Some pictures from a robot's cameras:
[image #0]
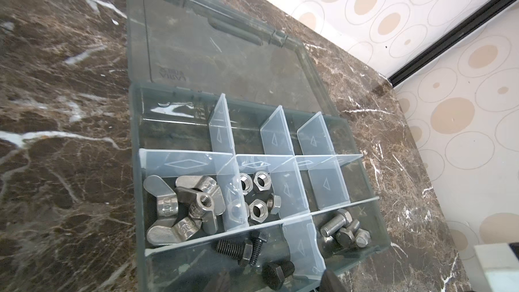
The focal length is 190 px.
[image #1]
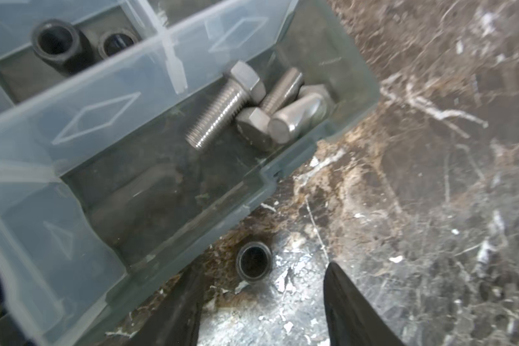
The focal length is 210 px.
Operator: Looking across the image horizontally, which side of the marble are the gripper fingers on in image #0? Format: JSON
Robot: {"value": "right"}
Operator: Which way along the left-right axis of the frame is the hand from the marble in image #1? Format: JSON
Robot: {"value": "left"}
